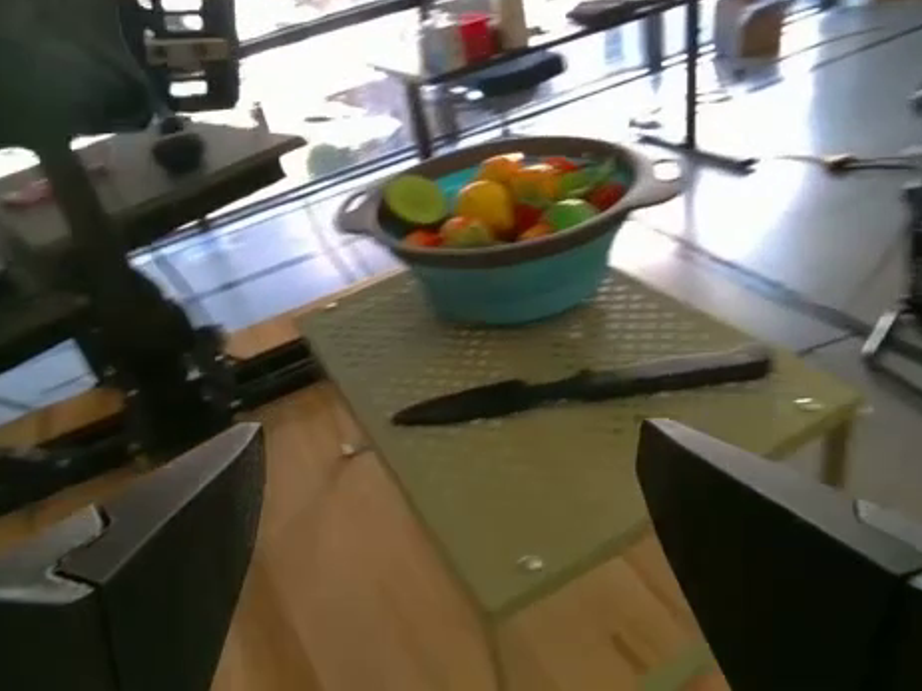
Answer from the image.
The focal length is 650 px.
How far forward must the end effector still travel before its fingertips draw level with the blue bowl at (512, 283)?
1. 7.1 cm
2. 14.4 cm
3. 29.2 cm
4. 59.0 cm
3. 29.2 cm
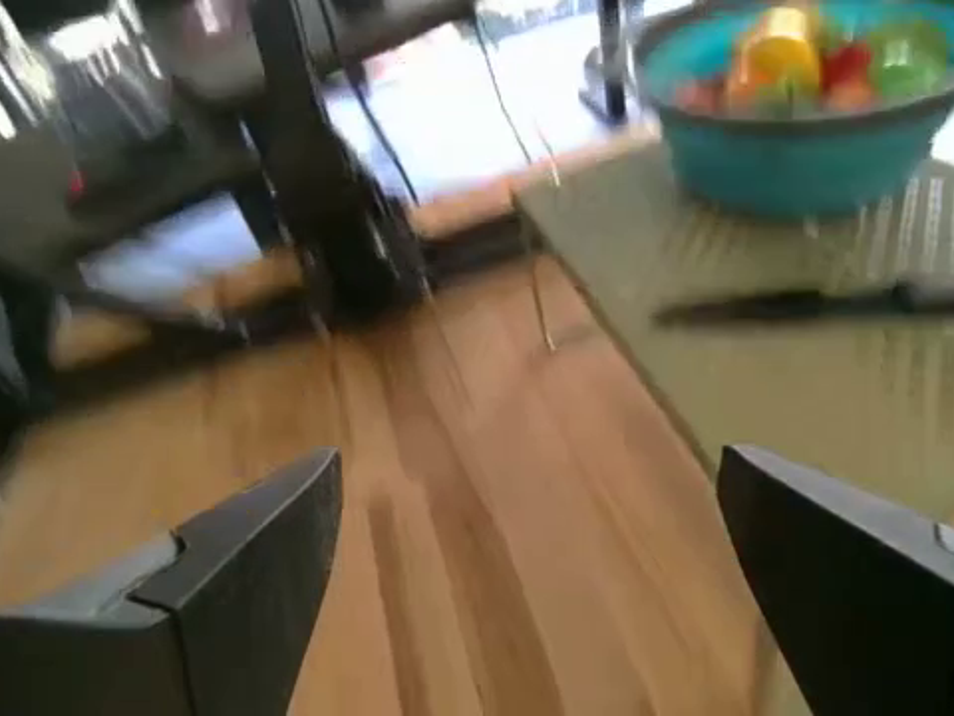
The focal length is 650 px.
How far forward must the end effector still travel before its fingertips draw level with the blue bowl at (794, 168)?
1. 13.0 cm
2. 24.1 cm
2. 24.1 cm
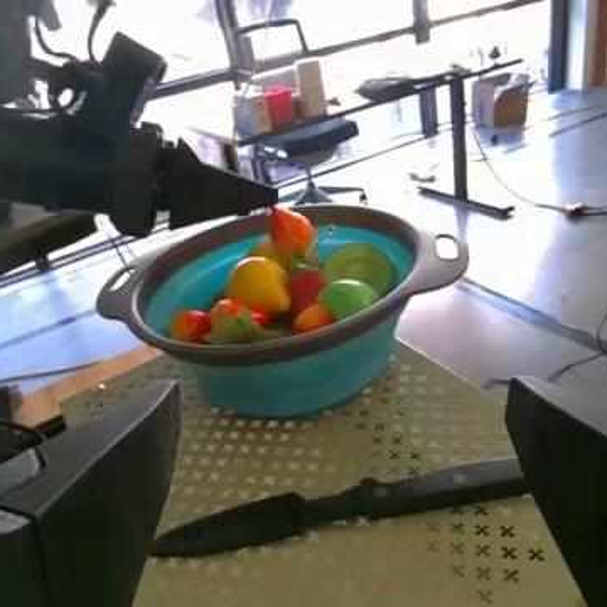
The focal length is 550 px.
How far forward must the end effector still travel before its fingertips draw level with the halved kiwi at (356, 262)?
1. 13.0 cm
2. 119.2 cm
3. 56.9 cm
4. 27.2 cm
4. 27.2 cm
